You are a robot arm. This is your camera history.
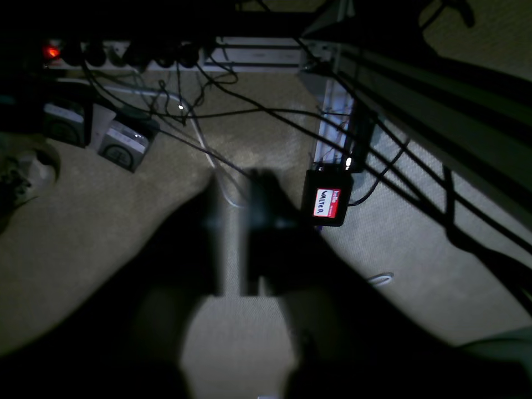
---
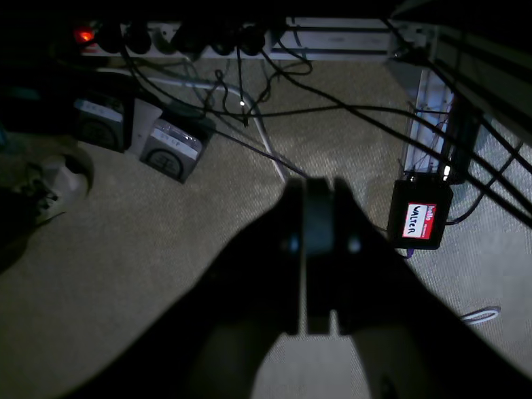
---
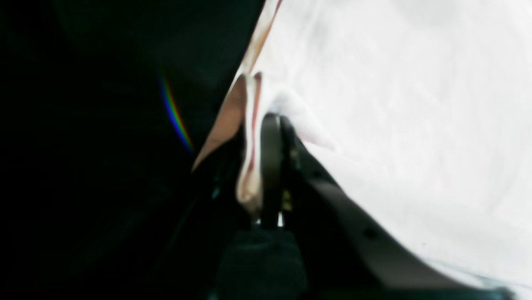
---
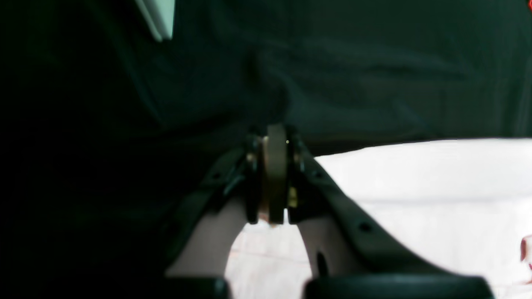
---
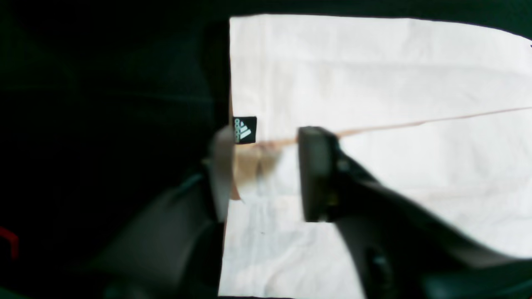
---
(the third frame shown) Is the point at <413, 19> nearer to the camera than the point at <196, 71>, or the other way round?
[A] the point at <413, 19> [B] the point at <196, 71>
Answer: B
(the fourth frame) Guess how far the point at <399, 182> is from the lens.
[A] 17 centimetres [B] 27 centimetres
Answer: B
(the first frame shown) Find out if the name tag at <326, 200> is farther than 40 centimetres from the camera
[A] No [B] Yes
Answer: B
